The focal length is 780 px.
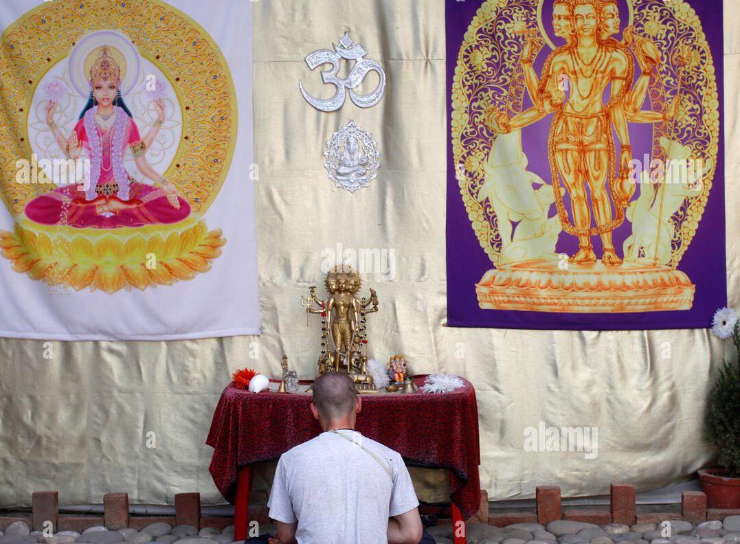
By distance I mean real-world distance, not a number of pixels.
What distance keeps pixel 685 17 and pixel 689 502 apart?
3081mm

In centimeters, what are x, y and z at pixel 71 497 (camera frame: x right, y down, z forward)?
(-195, 147, 502)

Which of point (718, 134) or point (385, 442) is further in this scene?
point (718, 134)

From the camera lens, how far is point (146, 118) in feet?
16.6

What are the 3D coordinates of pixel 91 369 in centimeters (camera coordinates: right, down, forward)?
(-183, 64, 508)

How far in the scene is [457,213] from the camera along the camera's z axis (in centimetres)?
508

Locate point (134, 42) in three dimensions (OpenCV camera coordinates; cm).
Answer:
(-153, -149, 507)

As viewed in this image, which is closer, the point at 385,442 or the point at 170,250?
the point at 385,442

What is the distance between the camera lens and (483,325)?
5.07 metres

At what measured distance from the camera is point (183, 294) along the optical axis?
5.02m

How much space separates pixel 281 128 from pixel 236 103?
1.08 feet

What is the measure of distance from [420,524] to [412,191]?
2.82 m

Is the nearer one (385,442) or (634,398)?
(385,442)

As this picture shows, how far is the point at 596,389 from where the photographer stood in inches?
202

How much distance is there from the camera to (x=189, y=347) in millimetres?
5072

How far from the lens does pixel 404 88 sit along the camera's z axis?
202 inches

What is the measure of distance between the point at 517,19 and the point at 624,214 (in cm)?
144

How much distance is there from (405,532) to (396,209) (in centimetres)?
282

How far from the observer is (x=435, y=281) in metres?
5.09

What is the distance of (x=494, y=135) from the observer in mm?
5103

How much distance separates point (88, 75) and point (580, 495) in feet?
13.8
